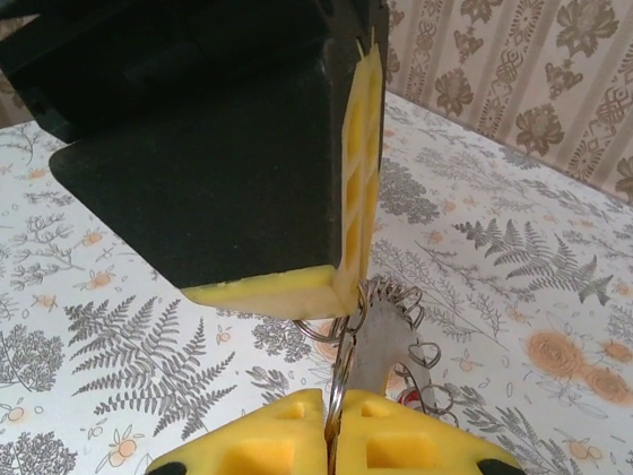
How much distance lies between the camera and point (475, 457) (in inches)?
2.45

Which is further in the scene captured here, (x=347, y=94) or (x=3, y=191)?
(x=3, y=191)

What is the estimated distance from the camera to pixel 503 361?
1.126ft

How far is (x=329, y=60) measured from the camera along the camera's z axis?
5.9 centimetres

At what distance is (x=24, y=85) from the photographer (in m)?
0.079

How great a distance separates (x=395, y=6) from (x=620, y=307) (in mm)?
537

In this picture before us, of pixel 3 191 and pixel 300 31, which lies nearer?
pixel 300 31

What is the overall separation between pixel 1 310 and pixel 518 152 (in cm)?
63.8

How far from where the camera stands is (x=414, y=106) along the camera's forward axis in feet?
2.208

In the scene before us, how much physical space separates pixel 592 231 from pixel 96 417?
0.499 m

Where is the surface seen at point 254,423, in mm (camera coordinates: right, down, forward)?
(-11, 32, 75)

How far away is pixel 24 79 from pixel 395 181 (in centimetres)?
46.7

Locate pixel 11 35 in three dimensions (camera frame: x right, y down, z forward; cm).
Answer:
(-5.1, -3.4, 7.4)

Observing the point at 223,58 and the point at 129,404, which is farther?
the point at 129,404

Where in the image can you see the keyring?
(383,338)

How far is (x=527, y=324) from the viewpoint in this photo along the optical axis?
373 millimetres

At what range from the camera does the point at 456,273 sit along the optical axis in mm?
414

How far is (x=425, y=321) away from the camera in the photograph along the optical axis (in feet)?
1.210
